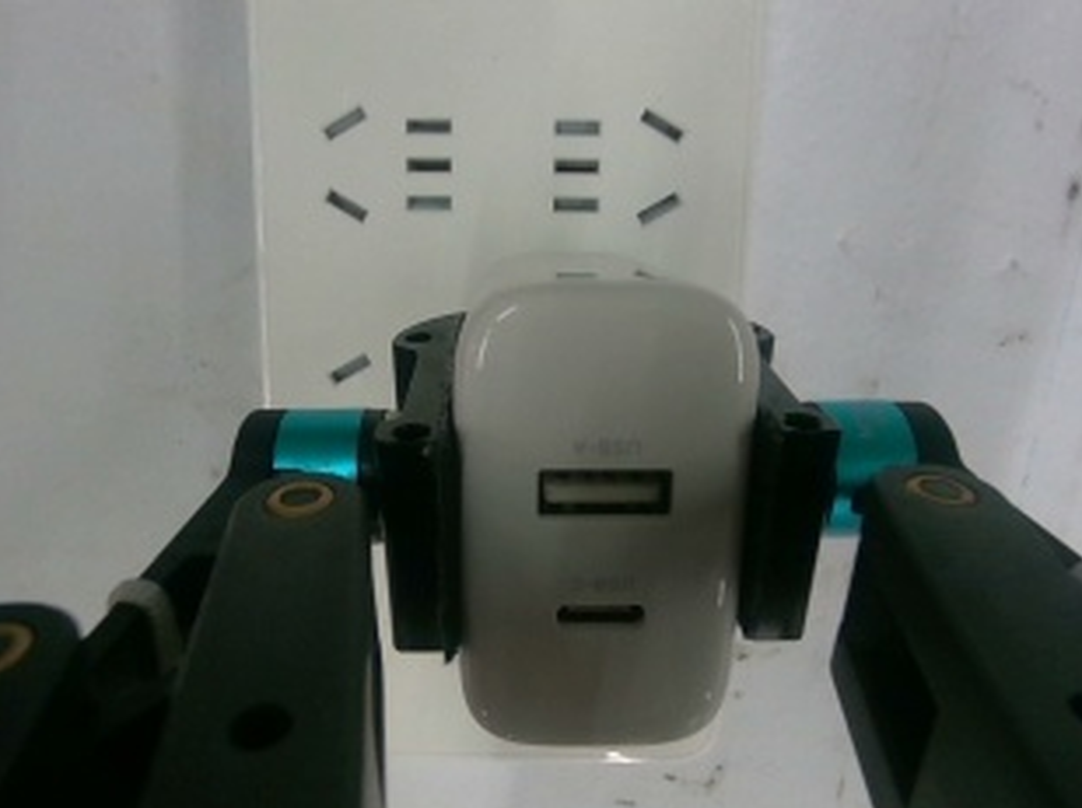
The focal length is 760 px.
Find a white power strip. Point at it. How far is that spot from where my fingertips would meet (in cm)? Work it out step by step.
Where the fingertips would meet: pixel (573, 463), depth ≈ 11.2 cm
White power strip: pixel (484, 131), depth ≈ 12.9 cm
Ahead = object depth − fingertip depth = 12.9 − 11.2 = 1.7 cm
Right of the fingertips ≈ -1.4 cm
Down from the fingertips ≈ -5.5 cm
Distance = √(ahead² + right² + down²) = √(1.7² + (-1.4)² + (-5.5)²) = 5.9 cm
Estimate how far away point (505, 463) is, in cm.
8.8
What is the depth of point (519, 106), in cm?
12.8
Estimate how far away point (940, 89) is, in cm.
15.5
